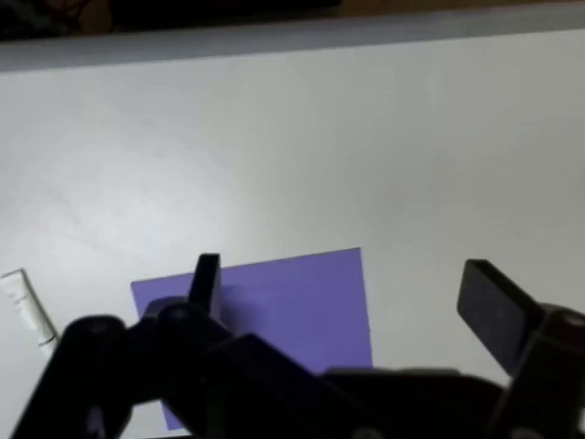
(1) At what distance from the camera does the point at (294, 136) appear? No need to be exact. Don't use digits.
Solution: five hundred eighty-three millimetres
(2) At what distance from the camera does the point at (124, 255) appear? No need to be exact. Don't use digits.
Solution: five hundred ninety-four millimetres
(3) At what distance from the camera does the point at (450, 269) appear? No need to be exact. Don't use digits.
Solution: six hundred sixty-nine millimetres
